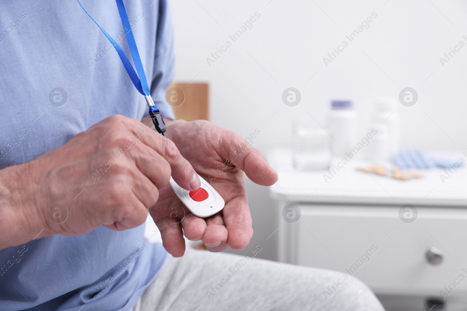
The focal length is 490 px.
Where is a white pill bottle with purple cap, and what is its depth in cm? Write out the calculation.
Location: (342, 126)
Edges: (342, 99), (342, 156)
Span in the image = 156 - 99 = 57 px
True span ≈ 9.9 cm
Distance from the camera = focal length · true span / span in the image = 490 · 9.9 / 57 = 85.1 cm
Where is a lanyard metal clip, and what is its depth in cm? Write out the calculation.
Location: (155, 115)
Edges: (146, 95), (163, 134)
Span in the image = √((163 - 146)² + (134 - 95)²) = 43 px
True span ≈ 4.0 cm
Distance from the camera = focal length · true span / span in the image = 490 · 4.0 / 43 = 45.6 cm
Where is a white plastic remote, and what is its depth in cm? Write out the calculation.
Location: (200, 198)
Edges: (170, 185), (223, 208)
Span in the image = √((223 - 170)² + (208 - 185)²) = 58 px
True span ≈ 5.3 cm
Distance from the camera = focal length · true span / span in the image = 490 · 5.3 / 58 = 44.8 cm
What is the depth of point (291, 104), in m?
0.92
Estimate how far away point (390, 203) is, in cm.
69.0
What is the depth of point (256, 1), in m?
0.86
